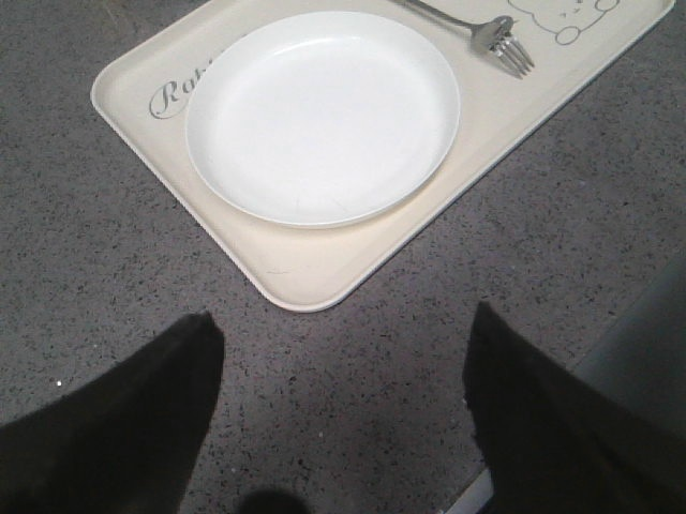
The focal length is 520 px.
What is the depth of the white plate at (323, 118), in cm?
34.9
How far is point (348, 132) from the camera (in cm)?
36.1
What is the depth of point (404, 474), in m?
0.26
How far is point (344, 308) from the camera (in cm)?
30.2
